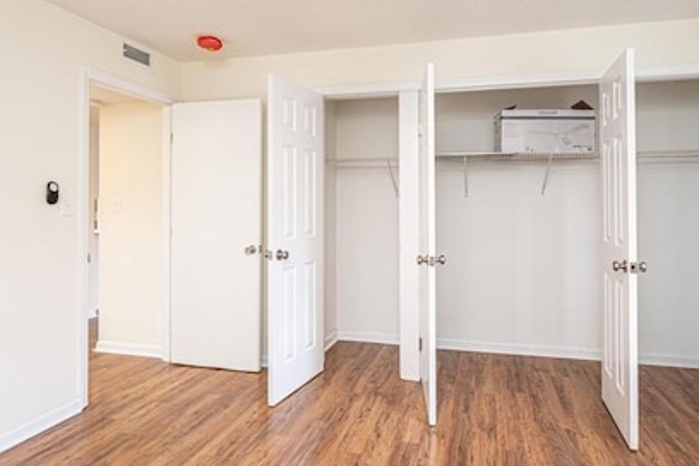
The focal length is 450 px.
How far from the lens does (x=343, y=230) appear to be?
166 inches

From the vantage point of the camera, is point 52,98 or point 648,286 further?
point 648,286

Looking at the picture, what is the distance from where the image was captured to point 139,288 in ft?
13.2

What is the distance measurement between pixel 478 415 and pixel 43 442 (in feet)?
8.00

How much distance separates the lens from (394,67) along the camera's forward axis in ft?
10.8

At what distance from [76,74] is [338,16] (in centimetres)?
168

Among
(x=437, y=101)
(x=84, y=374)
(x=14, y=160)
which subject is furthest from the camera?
(x=437, y=101)

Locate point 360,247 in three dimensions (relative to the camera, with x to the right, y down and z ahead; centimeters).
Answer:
(12, 12, 417)

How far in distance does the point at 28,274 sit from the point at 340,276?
2321 millimetres

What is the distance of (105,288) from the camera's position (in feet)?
13.5

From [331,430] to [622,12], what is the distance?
3062 millimetres

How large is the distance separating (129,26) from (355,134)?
1918 millimetres

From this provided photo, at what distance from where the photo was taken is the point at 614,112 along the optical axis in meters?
2.45

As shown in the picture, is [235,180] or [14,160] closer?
[14,160]

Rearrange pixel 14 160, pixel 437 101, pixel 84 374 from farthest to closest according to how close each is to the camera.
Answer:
pixel 437 101
pixel 84 374
pixel 14 160

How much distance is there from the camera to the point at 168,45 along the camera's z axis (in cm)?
340

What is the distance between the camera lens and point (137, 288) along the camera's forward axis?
402cm

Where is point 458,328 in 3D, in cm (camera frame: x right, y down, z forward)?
(96, 81, 395)

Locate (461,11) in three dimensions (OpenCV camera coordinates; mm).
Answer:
(698, -1375, 2645)

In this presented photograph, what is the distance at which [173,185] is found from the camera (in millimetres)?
3686

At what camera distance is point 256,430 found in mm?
2708

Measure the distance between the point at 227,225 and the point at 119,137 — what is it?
4.35ft

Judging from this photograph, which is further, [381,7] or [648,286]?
[648,286]
